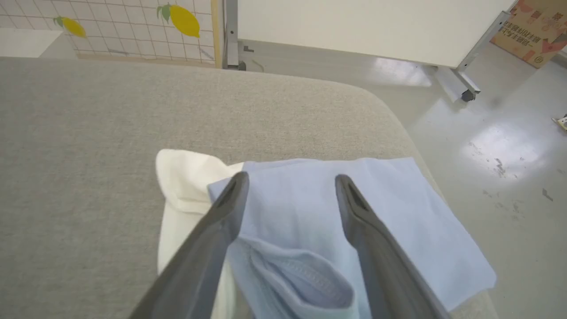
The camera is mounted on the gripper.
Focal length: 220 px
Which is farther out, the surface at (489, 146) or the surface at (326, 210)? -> the surface at (489, 146)
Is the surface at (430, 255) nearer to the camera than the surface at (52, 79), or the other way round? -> the surface at (430, 255)
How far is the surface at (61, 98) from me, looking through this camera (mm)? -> 216 mm
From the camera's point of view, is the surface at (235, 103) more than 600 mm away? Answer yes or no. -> no
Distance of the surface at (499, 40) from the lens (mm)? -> 1643 mm
